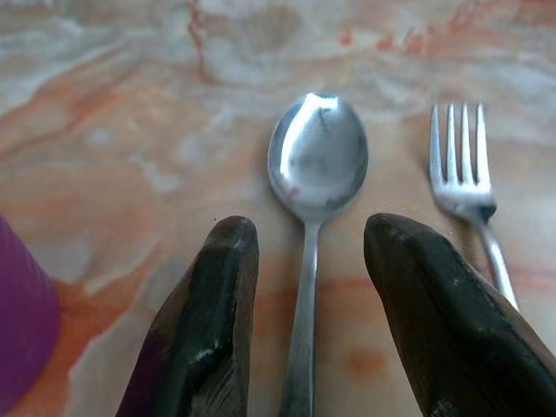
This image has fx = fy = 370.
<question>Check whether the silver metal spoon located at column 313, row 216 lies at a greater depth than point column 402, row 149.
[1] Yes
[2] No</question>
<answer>[2] No</answer>
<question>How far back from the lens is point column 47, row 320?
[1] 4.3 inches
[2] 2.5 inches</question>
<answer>[1] 4.3 inches</answer>
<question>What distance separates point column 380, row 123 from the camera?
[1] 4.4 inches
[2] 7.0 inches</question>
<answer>[2] 7.0 inches</answer>
